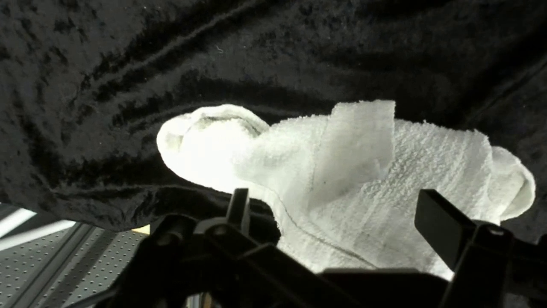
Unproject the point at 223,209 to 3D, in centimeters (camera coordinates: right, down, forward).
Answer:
(-4.1, 4.3, 24.9)

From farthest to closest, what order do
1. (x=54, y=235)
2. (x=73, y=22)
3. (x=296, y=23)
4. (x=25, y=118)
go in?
(x=54, y=235)
(x=25, y=118)
(x=73, y=22)
(x=296, y=23)

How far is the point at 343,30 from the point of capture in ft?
0.651

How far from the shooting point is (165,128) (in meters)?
0.209

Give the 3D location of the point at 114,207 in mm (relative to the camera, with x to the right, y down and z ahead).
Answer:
(-137, 44, 269)

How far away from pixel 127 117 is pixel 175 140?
57 millimetres

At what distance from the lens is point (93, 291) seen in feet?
2.921

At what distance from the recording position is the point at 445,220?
0.441 ft

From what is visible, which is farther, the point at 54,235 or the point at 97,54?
the point at 54,235

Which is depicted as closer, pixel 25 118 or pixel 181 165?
pixel 181 165

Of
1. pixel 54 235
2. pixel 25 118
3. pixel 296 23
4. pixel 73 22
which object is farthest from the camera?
pixel 54 235

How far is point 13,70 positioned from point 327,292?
0.288 meters

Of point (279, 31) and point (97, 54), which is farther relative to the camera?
point (97, 54)

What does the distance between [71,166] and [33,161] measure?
3.7cm

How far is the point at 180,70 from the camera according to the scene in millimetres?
220

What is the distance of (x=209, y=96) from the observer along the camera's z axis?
0.224m

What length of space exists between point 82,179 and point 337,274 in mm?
237

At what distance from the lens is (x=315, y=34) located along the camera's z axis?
0.201 m

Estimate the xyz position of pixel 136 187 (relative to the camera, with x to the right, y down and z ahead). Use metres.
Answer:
(-0.112, 0.025, 0.254)

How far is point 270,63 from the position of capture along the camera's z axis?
212 millimetres

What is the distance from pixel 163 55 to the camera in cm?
21.5

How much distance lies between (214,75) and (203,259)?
0.144 m

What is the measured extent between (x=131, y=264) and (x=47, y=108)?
219mm
